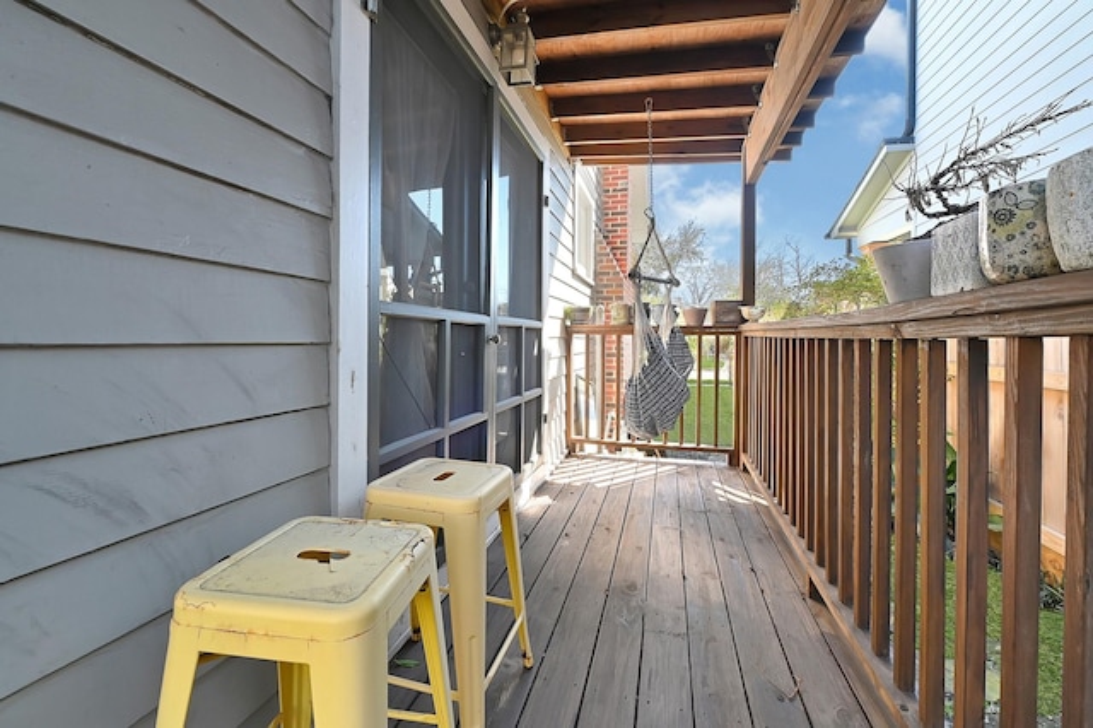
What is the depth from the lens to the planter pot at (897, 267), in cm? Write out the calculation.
Opposite edges: (901, 241), (901, 303)
Physical size parallel to the image plane ≈ 14.8 cm
Apparent size = 303 - 241 = 62 px
Focal length ≈ 500 px
Distance = focal length * physical size / apparent size = 500 * 14.8 / 62 = 119.4 cm
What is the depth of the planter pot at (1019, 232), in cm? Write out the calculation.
Opposite edges: (1005, 185), (1023, 280)
Physical size parallel to the image plane ≈ 14.7 cm
Apparent size = sqrt((1023 - 1005)^2 + (280 - 185)^2) = 97 px
Distance = focal length * physical size / apparent size = 500 * 14.7 / 97 = 75.8 cm
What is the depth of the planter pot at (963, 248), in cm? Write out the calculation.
Opposite edges: (960, 215), (960, 292)
Physical size parallel to the image plane ≈ 14.9 cm
Apparent size = 292 - 215 = 77 px
Distance = focal length * physical size / apparent size = 500 * 14.9 / 77 = 96.8 cm
